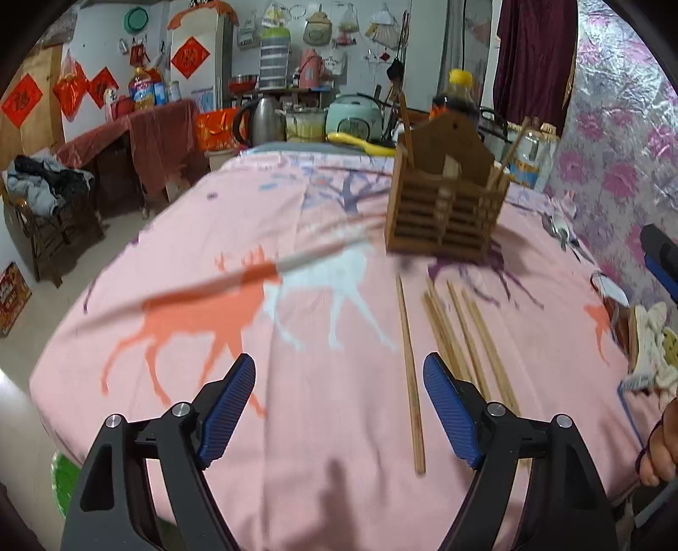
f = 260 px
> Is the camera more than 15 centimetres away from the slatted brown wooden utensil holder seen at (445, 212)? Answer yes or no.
yes
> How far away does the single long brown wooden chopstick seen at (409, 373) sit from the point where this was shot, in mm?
I'd say 213 millimetres.
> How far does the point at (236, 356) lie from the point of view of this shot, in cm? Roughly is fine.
Depth: 21 centimetres.
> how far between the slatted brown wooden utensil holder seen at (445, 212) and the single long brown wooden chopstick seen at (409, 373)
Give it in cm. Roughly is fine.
Looks like 20 centimetres.
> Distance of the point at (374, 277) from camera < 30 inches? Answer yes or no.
yes
